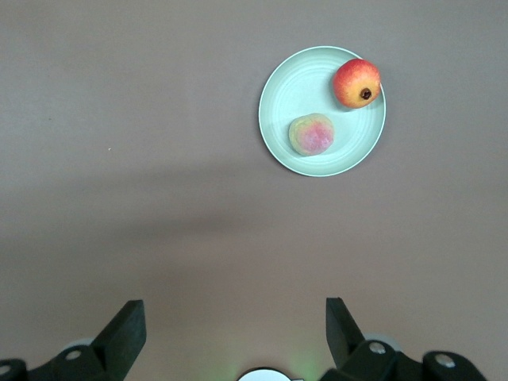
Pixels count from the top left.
[INFO] tool-frame planar TCP move to the fruit at (357,79): 7 in right and 8 in up
[INFO] the fruit at (357,79) depth estimate: 19 in
